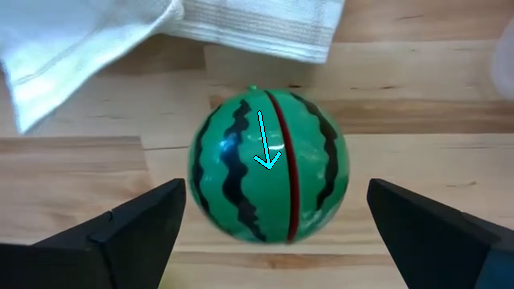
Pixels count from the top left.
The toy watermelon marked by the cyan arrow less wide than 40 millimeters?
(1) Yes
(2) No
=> 2
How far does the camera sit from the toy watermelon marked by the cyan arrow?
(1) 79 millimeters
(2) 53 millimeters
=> 1
